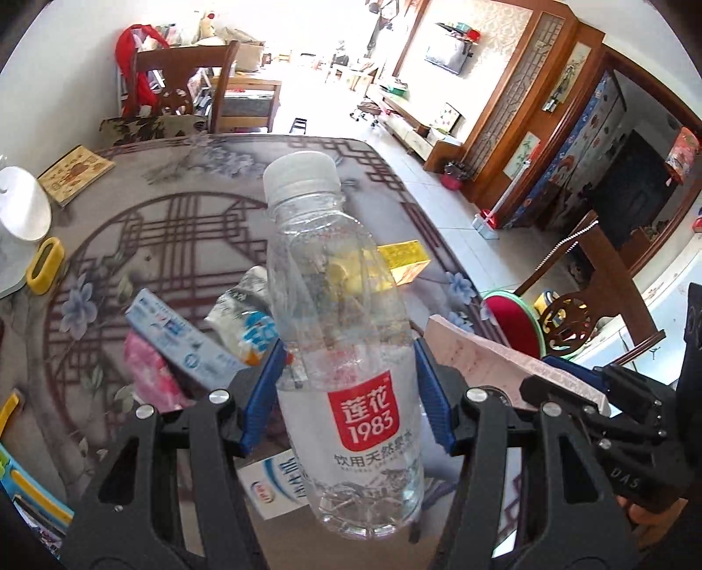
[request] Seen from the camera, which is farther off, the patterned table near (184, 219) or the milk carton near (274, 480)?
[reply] It's the patterned table.
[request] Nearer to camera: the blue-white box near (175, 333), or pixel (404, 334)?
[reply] Pixel (404, 334) is closer to the camera.
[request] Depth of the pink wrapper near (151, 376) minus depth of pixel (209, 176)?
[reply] Depth difference is -24.5 cm.
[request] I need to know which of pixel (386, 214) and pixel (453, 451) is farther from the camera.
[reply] That would be pixel (386, 214).
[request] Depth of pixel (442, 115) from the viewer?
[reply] Close to 261.3 cm.
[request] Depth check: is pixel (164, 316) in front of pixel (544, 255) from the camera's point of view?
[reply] Yes.
